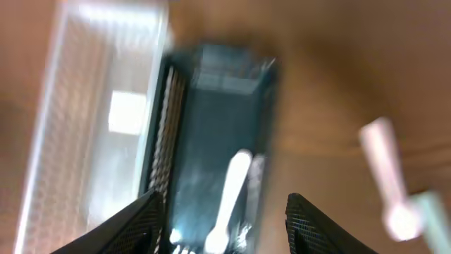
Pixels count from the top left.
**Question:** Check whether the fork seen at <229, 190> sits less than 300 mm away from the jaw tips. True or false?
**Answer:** true

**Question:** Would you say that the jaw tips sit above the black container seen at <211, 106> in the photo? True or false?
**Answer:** false

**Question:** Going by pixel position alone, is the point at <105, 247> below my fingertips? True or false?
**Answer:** true

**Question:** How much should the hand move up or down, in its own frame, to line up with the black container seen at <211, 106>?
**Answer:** 0.039 m down

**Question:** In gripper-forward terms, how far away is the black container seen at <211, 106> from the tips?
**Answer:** 0.238 m

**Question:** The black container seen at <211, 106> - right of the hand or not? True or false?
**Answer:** false

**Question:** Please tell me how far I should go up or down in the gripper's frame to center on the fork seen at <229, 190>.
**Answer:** 0.144 m down

